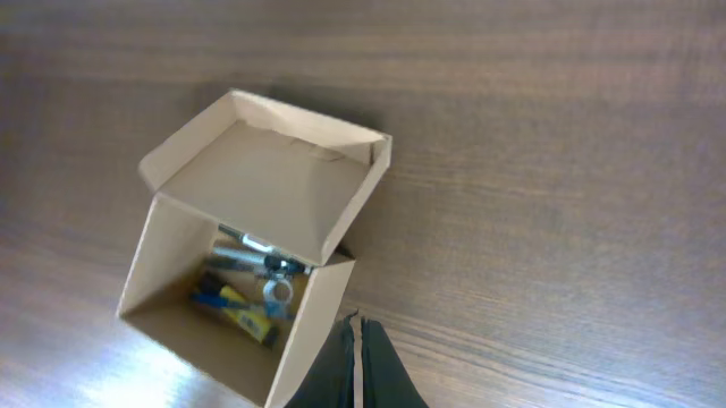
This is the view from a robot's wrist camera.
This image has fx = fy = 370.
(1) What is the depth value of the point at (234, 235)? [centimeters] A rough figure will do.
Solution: Approximately 44 cm.
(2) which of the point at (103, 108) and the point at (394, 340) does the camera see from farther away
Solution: Looks like the point at (103, 108).
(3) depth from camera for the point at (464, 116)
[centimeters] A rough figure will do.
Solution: Close to 37 cm.
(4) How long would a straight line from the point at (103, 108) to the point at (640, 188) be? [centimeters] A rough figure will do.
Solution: Roughly 66 cm in a straight line.
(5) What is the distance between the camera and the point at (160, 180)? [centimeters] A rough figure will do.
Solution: Estimated at 36 cm.
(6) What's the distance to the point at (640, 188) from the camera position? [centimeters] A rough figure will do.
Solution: Estimated at 32 cm.
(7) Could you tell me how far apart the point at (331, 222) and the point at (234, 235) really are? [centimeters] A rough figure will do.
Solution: Estimated: 16 cm.
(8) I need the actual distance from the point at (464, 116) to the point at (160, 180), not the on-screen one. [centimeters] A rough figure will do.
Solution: They're about 31 cm apart.
